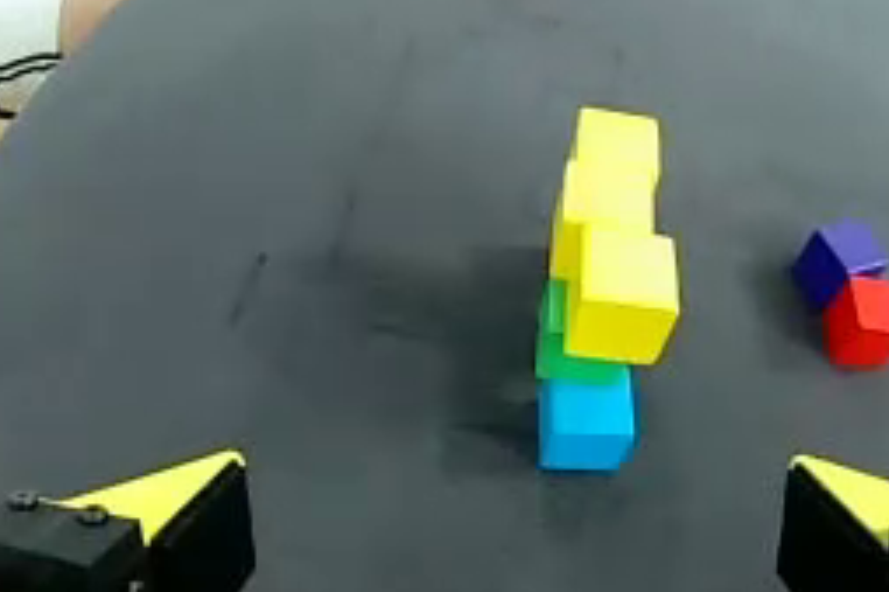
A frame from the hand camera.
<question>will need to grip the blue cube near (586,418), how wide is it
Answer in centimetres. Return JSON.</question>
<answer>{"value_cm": 3.4}</answer>
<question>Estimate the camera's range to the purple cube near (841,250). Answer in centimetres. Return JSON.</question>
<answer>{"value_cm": 32.9}</answer>
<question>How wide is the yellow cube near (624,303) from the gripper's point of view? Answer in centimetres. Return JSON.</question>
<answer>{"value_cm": 3.3}</answer>
